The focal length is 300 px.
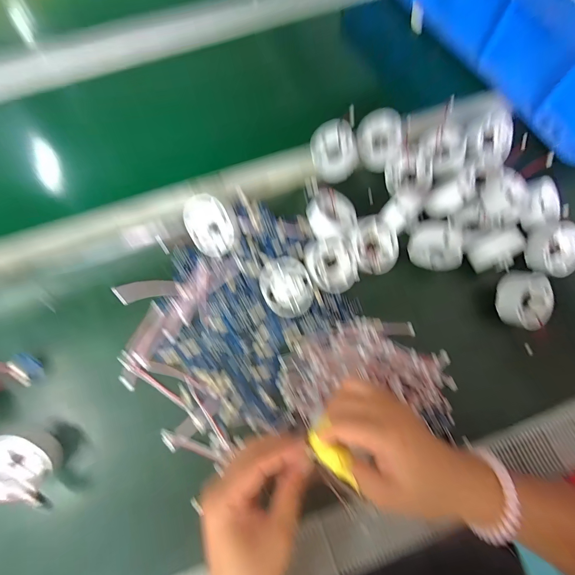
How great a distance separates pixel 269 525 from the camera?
212mm

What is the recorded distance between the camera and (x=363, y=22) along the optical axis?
583 millimetres

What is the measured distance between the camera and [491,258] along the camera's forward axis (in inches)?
13.25

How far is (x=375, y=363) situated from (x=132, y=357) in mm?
264

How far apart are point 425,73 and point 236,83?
0.435m

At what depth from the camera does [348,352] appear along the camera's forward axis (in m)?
0.323

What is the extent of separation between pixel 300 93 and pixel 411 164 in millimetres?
500

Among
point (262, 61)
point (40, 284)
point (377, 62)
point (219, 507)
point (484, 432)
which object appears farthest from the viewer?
point (262, 61)

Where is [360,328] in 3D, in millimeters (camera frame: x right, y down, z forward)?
(81, 46, 331)

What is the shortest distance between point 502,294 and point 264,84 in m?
0.709

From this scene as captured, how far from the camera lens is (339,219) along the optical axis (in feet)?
1.177

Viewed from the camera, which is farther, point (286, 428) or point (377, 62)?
point (377, 62)

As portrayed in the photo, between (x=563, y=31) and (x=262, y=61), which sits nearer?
(x=563, y=31)

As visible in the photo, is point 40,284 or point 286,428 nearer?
point 286,428

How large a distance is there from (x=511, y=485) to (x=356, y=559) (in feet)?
0.519

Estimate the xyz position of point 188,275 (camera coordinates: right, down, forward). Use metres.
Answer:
(-0.118, -0.014, 0.354)

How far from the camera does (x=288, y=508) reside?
0.221m

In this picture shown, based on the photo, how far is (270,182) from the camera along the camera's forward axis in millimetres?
395

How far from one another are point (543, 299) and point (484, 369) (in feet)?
0.381

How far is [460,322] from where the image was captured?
1.327 ft

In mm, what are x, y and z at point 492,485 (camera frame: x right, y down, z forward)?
(152, 146, 220)

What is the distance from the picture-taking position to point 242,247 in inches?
14.03

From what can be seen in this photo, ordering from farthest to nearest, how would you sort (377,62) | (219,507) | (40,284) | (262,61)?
(262,61) → (377,62) → (40,284) → (219,507)
